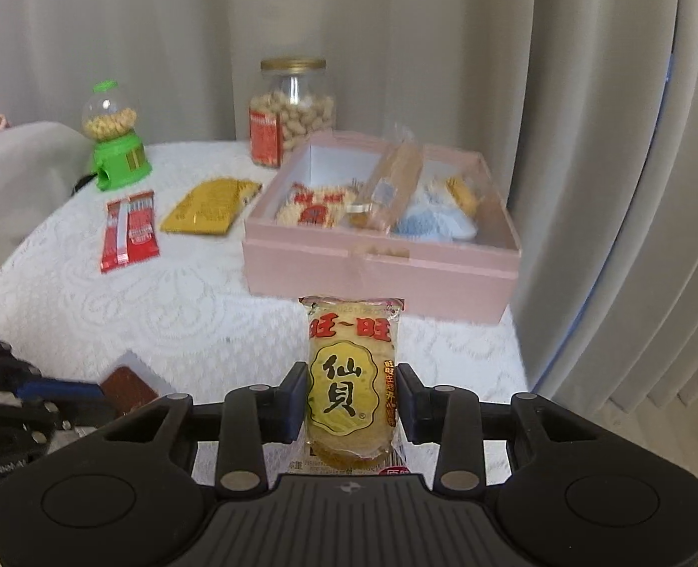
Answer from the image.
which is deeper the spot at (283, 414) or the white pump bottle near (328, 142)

I don't see a white pump bottle.

How far does the camera sit from the spot at (635, 218)?

16.6 inches, roughly.

Do you have the yellow rice cracker packet in sight? Yes or no?

yes

Say which is nearer to the lens: the spot at (377, 400) or the spot at (493, 121).

Should be the spot at (377, 400).

What's the range from the camera to the open pink box near (380, 265)?

Approximately 10.0 inches.

